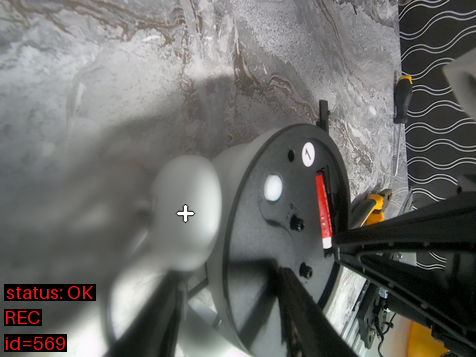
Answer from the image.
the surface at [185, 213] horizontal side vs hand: Left
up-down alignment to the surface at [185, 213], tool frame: Up 4 cm
